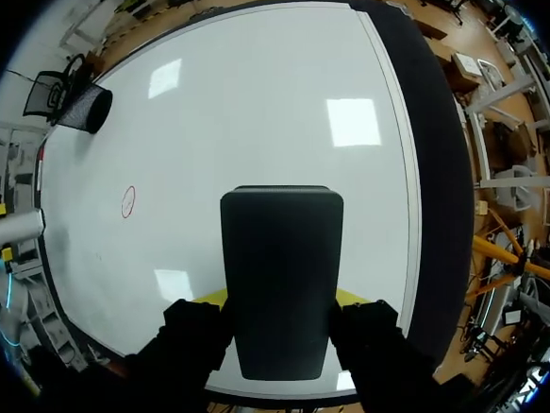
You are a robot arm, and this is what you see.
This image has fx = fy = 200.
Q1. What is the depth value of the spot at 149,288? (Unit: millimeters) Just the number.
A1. 213

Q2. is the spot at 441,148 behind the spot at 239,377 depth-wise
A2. No

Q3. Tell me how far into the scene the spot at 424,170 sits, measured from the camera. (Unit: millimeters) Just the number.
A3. 167

